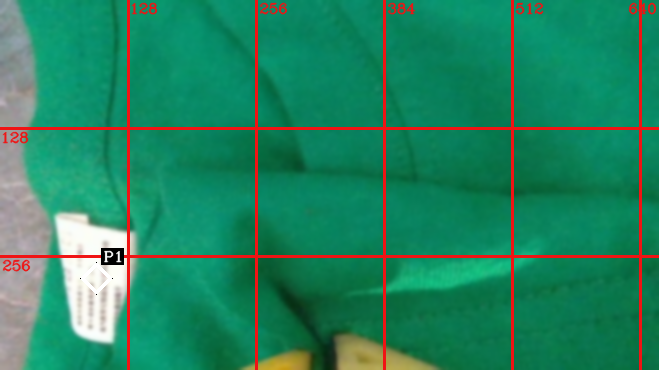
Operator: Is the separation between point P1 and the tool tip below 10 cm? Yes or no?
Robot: Yes.
